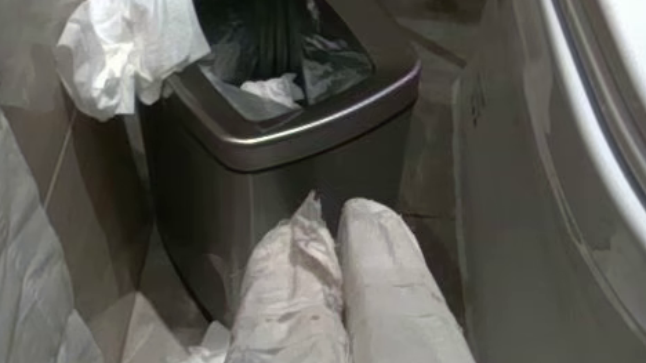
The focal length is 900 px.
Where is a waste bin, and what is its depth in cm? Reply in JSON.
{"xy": [242, 149], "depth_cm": 65.1}
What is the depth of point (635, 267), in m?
0.437
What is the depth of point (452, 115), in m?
1.027
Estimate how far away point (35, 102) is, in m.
0.594
